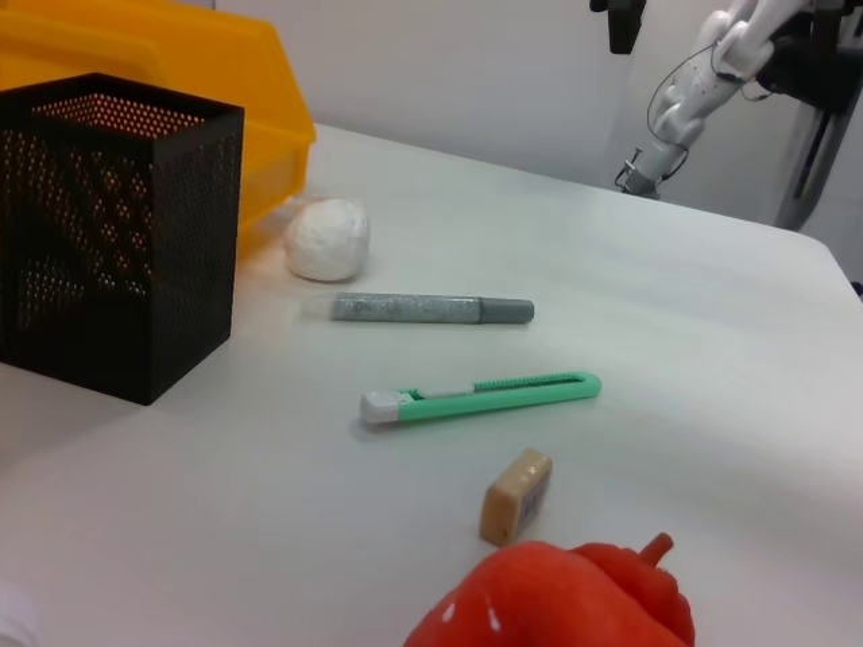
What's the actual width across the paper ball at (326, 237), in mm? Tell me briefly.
The width across the paper ball at (326, 237) works out to 48 millimetres.
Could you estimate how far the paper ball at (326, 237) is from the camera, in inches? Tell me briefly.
In camera coordinates, the paper ball at (326, 237) has a depth of 17.7 inches.
